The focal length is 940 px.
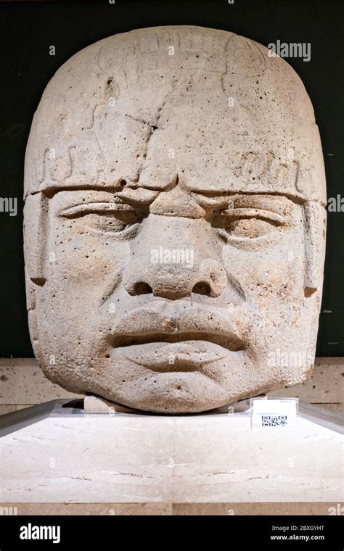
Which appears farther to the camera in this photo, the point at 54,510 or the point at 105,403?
the point at 105,403

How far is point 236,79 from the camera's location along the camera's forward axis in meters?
3.80

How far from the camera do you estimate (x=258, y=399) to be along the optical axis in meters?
3.68

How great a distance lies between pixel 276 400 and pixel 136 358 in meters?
0.57

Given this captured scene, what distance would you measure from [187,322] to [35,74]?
1.80m

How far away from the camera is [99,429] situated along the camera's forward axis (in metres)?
3.62

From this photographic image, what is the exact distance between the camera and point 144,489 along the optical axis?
319cm

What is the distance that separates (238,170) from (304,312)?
0.67 m

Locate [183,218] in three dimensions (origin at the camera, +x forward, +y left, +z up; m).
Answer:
(3.67, -0.05, 0.22)

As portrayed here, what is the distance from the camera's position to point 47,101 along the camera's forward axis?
3980mm

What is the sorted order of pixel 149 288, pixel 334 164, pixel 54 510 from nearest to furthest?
pixel 54 510
pixel 149 288
pixel 334 164

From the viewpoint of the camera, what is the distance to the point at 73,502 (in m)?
3.11

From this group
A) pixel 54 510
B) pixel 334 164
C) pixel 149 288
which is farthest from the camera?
pixel 334 164

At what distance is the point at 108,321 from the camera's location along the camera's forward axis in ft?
12.1

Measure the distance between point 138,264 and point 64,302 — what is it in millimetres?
386

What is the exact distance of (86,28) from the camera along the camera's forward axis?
4480mm

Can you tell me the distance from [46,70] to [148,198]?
4.51 feet

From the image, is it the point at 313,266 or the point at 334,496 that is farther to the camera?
the point at 313,266

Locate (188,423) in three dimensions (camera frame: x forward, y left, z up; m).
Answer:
(3.63, -0.06, -0.57)

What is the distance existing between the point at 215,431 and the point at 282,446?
0.86 feet

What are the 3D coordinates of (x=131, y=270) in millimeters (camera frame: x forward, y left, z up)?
(3664, 157, 18)

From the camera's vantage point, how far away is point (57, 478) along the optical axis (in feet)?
10.8

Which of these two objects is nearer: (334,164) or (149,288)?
(149,288)
